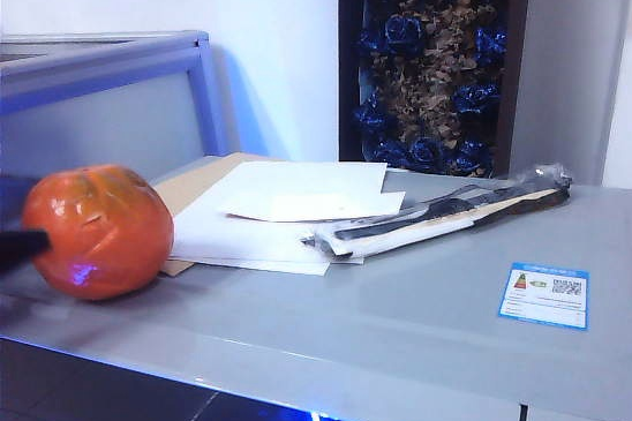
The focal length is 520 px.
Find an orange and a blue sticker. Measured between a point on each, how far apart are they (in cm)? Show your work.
Orange: at (99, 230), depth ≈ 27.3 cm
Blue sticker: at (544, 295), depth ≈ 29.6 cm
Gap in the image plane ≈ 24.1 cm
Depth gap = 29.6 - 27.3 = 2.3 cm
Distance = √(gap in the image plane² + depth gap²) = √(24.1² + 2.3²) = 24.2 cm
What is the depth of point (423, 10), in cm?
63.5
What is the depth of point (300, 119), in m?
0.85
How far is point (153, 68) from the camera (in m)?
0.72
